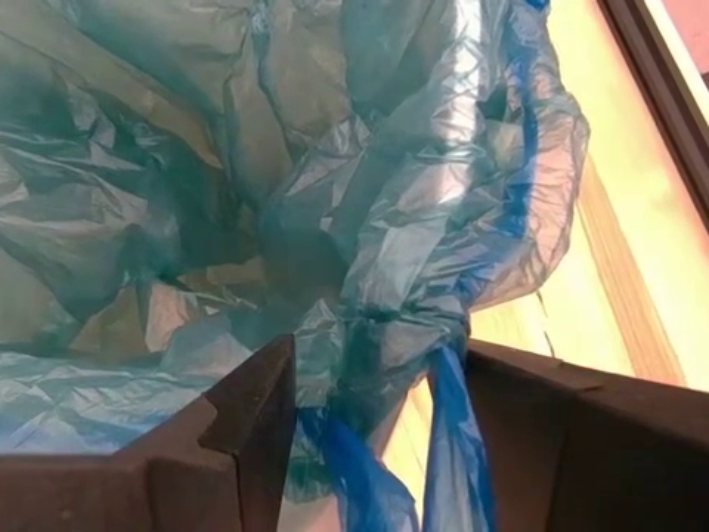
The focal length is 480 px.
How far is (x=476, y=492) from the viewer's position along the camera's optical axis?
0.278 ft

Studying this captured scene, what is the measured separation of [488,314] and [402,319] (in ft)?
0.974

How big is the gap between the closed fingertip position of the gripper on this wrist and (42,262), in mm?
182

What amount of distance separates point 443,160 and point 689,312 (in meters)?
0.334

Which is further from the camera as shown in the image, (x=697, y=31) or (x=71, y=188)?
(x=697, y=31)

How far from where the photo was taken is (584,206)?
1.255 ft

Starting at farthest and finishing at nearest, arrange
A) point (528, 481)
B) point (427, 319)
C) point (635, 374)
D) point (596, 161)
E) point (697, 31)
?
point (697, 31) > point (596, 161) > point (635, 374) > point (427, 319) > point (528, 481)

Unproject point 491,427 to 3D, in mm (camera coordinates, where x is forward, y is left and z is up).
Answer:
(79, -22, -26)

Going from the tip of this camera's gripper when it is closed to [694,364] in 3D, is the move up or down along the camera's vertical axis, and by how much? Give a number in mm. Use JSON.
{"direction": "down", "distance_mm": 48}

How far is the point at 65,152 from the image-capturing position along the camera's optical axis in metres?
0.214

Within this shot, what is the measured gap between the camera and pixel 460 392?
8.8 centimetres

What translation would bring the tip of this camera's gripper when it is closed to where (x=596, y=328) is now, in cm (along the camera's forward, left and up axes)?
(25.2, -17.3, -2.6)

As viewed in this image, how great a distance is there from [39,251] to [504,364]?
0.711 ft

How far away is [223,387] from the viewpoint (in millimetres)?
76

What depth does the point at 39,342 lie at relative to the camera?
0.715 ft

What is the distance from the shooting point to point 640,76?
39.9 cm

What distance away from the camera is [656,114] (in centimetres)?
38.9

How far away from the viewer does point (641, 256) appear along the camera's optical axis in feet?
1.210

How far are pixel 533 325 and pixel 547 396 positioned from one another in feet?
1.042

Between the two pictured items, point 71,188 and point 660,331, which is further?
point 660,331

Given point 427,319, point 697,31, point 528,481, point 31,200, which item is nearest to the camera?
point 528,481

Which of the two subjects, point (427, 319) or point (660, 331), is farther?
point (660, 331)

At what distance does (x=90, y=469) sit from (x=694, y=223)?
431 millimetres

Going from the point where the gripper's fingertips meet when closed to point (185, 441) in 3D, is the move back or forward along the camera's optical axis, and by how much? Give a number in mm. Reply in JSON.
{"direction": "back", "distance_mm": 51}

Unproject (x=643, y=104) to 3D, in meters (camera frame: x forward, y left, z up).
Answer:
(0.397, -0.227, 0.128)

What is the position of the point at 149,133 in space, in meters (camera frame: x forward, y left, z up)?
(0.221, 0.098, 0.063)

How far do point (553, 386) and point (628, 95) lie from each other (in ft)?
1.358
